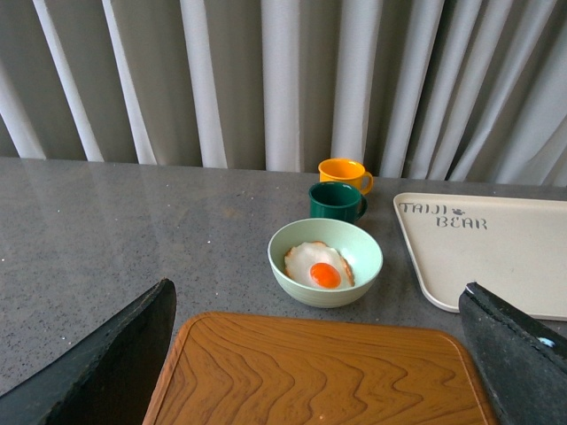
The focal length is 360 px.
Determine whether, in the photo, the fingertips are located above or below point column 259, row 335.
above
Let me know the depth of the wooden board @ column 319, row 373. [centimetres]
31.7
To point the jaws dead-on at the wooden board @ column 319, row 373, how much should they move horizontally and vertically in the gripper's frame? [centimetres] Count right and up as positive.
2.5, -21.1
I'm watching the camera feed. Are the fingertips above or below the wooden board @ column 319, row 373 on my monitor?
above
